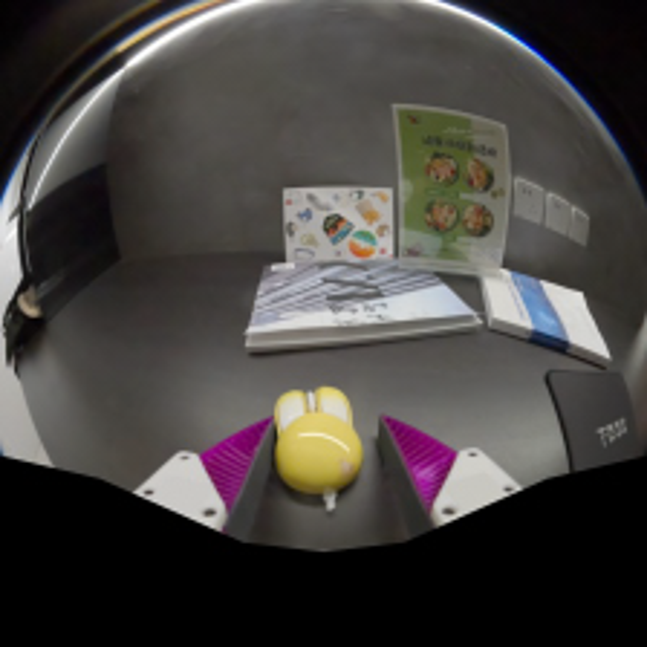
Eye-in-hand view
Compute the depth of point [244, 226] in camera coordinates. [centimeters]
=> ~55.1 cm
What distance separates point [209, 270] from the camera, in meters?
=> ~0.510 m
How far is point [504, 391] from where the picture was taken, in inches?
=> ~8.7 in
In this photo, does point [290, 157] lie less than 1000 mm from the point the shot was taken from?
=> yes
